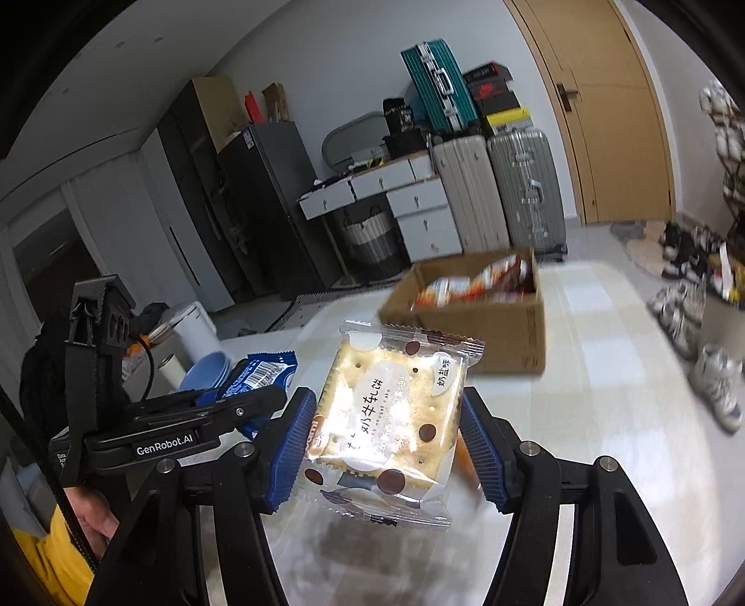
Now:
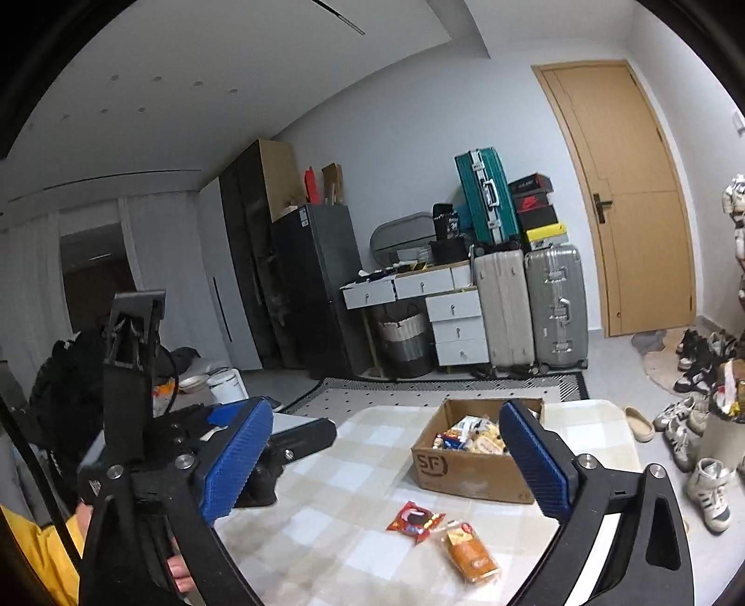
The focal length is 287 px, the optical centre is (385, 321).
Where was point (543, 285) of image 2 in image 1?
[510, 168]
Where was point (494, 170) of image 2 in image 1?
[446, 60]
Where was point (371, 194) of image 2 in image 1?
[317, 104]
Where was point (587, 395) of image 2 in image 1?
hidden
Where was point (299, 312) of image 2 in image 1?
[259, 235]
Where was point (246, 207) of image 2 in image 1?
[190, 147]
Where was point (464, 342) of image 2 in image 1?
[433, 234]
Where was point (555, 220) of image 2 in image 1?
[517, 105]
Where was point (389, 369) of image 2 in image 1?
[360, 274]
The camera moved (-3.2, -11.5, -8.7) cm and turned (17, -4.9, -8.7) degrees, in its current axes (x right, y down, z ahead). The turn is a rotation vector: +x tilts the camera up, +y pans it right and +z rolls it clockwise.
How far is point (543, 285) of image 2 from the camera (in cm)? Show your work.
In image 1: (510, 168)
Lens distortion: too large to triangulate
Estimated depth: about 170.4 cm
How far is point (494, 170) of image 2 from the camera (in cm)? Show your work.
In image 1: (446, 60)
Lens distortion: too large to triangulate
Estimated depth: about 168.7 cm
